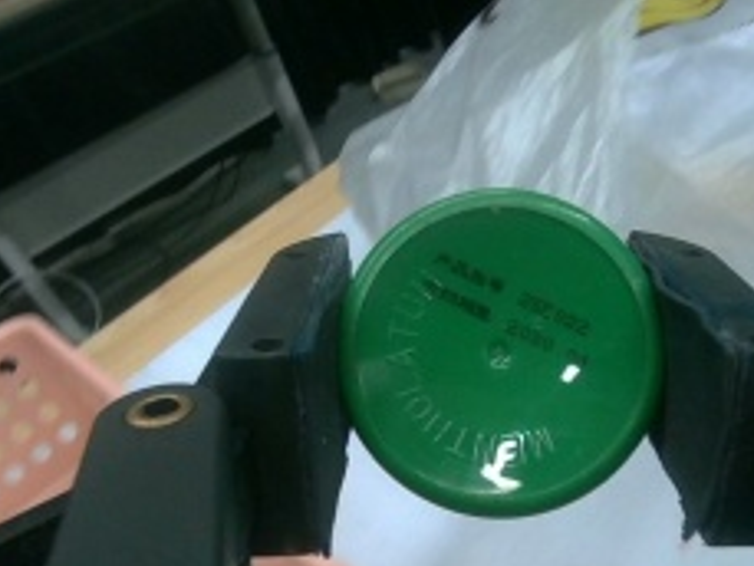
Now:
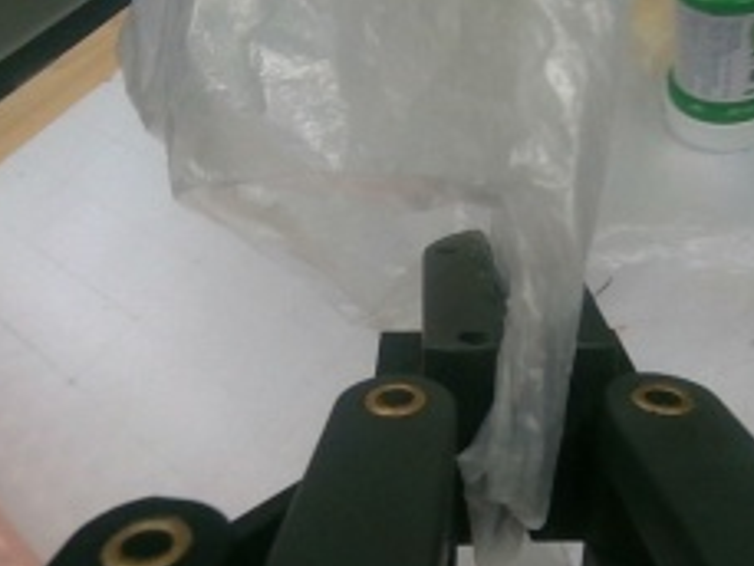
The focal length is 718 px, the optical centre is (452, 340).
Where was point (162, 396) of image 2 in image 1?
[369, 489]
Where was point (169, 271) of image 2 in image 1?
hidden
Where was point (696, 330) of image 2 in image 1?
out of view
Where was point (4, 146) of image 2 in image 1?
[200, 299]
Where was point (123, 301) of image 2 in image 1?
hidden
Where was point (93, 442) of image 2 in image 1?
hidden
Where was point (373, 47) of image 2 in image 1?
hidden
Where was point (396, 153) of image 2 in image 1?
hidden
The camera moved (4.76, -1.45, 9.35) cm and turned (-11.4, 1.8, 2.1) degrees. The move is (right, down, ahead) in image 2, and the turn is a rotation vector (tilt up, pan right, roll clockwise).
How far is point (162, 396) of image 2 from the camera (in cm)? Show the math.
Match in image 1: (369, 489)
Lens distortion: small
Corrected for the turn = (369, 489) rotated by (11.4, -1.8, -2.1) degrees = (351, 348)
Disparity in x = 351 - 162 = 189 px
Pixels from centre = 351 - 452 = -101 px
Depth = (focal length * move right - pixels from centre * move ahead) / disparity = (718 * 4.76 - (-101) * 9.35) / 189 = (3417.68 - (-944.35)) / 189 = 4362.03 / 189 = 23.1 cm
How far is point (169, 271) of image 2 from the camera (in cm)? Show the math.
Match in image 1: hidden, so can't triangulate
Depth ≈ 26.5 cm
